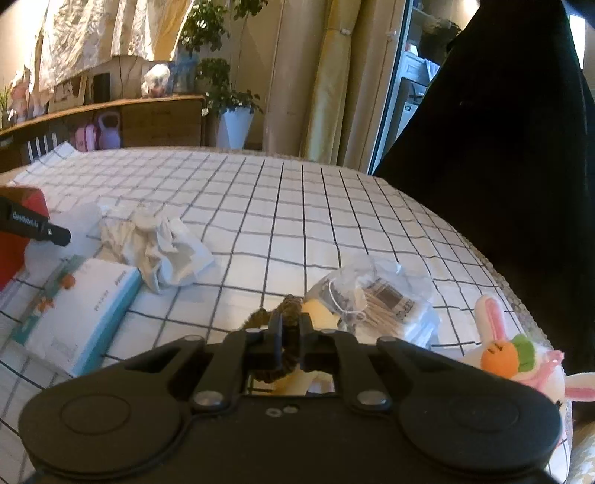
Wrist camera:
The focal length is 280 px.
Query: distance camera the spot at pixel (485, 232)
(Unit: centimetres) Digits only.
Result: 40.1
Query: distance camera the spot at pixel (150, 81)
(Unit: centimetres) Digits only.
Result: 129.9
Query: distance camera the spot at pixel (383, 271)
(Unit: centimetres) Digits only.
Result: 28.9
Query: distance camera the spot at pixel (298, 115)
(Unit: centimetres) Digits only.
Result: 153.6
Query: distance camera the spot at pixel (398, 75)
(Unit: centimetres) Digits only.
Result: 120.4
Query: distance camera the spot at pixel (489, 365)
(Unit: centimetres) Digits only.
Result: 11.7
